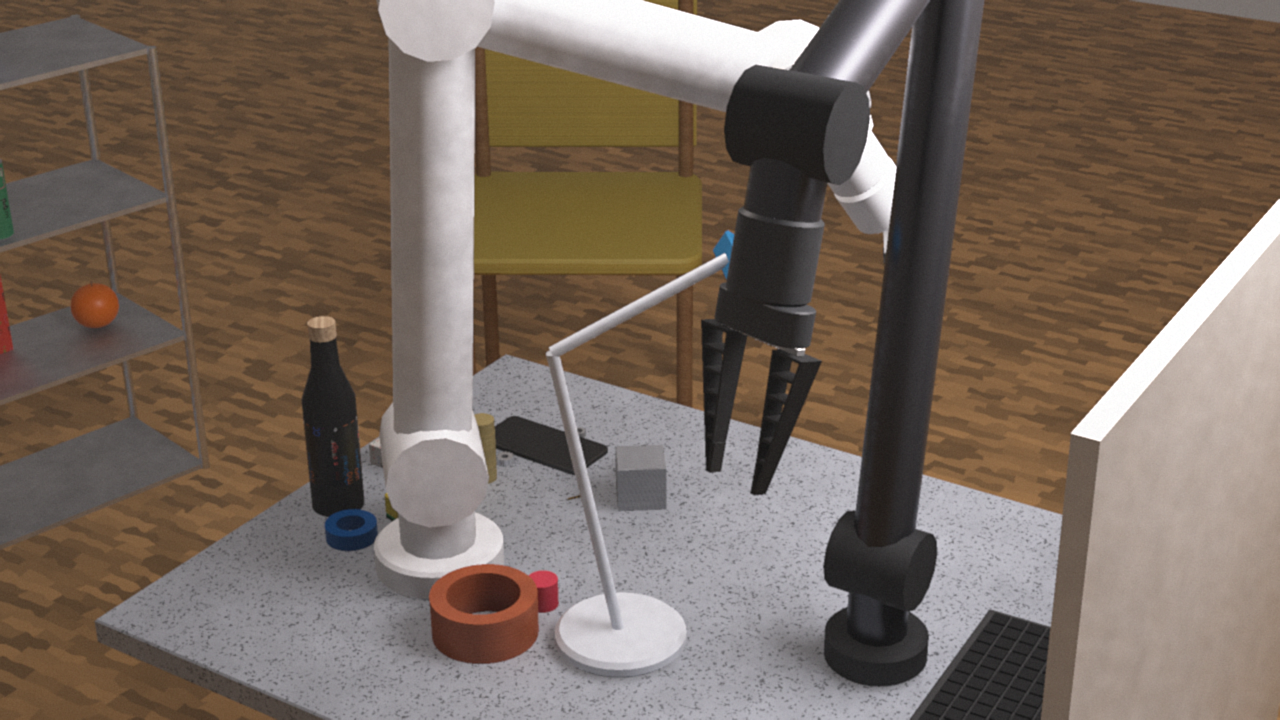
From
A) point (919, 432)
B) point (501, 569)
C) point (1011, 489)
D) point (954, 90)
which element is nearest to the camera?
point (954, 90)

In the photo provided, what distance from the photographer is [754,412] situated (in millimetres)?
3712

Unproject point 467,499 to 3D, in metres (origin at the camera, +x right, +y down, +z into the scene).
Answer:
(-0.178, 0.144, 1.976)

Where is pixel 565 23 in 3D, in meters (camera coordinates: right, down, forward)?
(-0.069, -0.313, 1.779)

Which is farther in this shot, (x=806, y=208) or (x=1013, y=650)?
(x=1013, y=650)

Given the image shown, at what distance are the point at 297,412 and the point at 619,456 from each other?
168.5cm

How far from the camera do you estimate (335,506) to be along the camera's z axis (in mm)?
2160

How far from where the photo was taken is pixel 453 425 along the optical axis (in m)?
1.959

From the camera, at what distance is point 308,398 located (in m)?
2.109

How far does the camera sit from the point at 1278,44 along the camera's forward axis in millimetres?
5767

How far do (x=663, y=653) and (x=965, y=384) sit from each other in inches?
79.75

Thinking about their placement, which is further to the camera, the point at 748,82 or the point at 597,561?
the point at 597,561

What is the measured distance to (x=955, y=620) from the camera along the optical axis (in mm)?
1973

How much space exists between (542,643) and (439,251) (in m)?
0.413

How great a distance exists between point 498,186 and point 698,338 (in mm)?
664

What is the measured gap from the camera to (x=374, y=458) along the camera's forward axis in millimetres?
2265

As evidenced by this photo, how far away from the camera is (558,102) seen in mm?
3527
